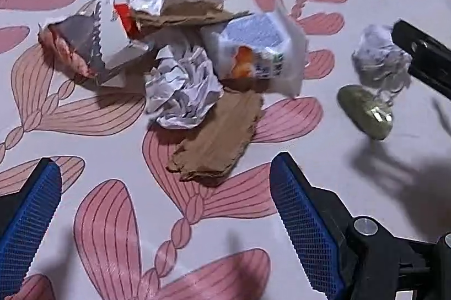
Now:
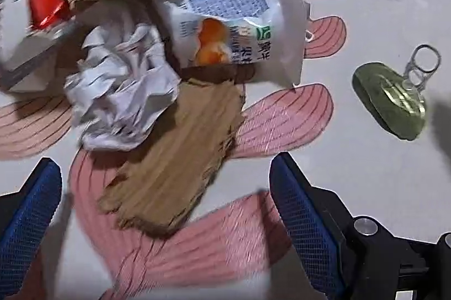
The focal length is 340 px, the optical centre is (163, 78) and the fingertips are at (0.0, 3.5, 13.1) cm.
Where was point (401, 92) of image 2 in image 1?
[373, 106]
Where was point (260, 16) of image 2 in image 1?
[276, 46]
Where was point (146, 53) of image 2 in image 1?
[201, 65]
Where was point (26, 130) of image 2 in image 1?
[106, 116]
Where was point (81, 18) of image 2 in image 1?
[154, 39]
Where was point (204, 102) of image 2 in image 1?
[234, 103]
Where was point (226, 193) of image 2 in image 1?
[252, 162]
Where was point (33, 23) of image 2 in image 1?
[127, 38]
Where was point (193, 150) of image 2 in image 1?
[230, 132]
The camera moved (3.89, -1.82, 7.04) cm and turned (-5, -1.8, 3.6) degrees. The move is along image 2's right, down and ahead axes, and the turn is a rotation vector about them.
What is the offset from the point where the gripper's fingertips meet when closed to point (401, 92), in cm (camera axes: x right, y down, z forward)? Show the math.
Match in image 1: (373, 106)
Lens distortion: noticeable, but triangulation still works here
Without the rotation = (373, 106) rotated by (5, 1.8, -3.6) degrees = (388, 63)
Shift in y = 63 − 92 = -29 px
Pixels from centre = 63 − 78 = -15 px
Depth = (focal length × move down − pixels from centre × move ahead) / shift = (340 × (-1.82) − (-15) × 7.04) / (-29) = (-618.8 − (-105.6)) / (-29) = -513.2 / (-29) = 17.7 cm
Right of the camera ≈ 15.1 cm
Down from the camera ≈ 0.9 cm
Offset = (right, down, depth) − fingertips = (15.1, 0.9, 17.7) − (0.0, 3.5, 13.1) = (15.1, -2.6, 4.6) cm
Between the fingers? no
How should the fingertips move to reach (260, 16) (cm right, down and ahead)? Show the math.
Match in image 1: (276, 46)
Lens distortion: too large to triangulate
Depth by eye ≈ 15.2 cm
Right of the camera ≈ 4.5 cm
Down from the camera ≈ -2.9 cm
Offset = (right, down, depth) − fingertips = (4.5, -2.9, 15.2) − (0.0, 3.5, 13.1) = (4.5, -6.4, 2.1) cm
Between the fingers? no
